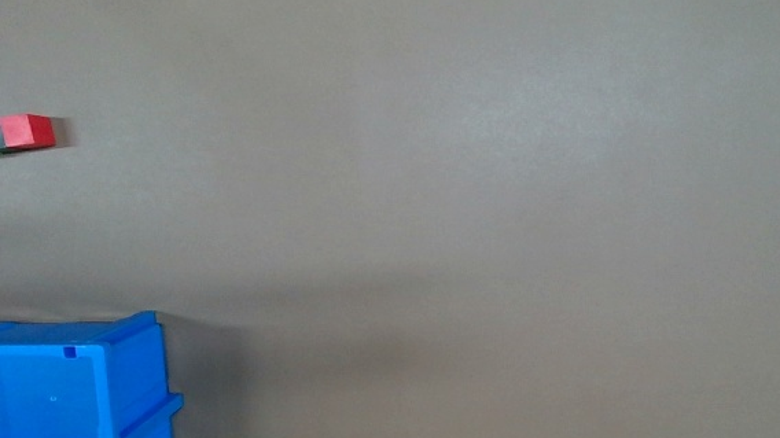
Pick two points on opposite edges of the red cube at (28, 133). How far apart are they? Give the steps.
Real span: about 4.0 cm
Endpoints: (28, 114), (28, 148)
Span in pixels = 148 - 114 = 34 px
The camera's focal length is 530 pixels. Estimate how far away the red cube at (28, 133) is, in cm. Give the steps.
Distance from the camera = focal length * real span / span in pixels = 530 * 4.0 / 34 = 62.4 cm
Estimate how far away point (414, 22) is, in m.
0.633
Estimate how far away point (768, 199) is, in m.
0.654
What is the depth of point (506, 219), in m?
0.670
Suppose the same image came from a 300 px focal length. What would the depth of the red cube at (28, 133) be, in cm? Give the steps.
Distance from the camera = focal length * real span / span in pixels = 300 * 4.0 / 34 = 35.3 cm
